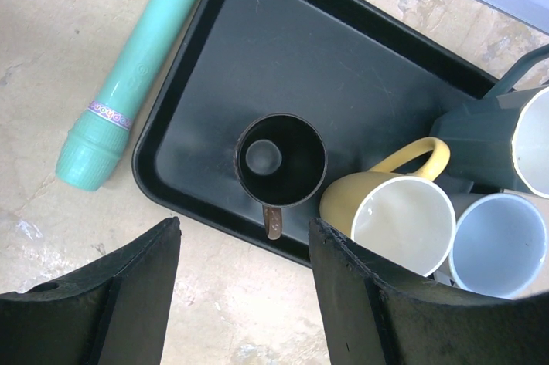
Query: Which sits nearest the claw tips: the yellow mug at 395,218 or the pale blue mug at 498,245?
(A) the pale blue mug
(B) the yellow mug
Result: B
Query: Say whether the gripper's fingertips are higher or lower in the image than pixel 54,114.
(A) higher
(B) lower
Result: B
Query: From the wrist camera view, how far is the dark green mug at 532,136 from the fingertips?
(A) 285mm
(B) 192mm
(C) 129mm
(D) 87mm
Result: A
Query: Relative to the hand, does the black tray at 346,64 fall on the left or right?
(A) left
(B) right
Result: B
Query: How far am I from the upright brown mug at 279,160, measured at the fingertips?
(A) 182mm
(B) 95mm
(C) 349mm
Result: A
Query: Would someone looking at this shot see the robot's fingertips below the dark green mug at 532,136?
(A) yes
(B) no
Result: A
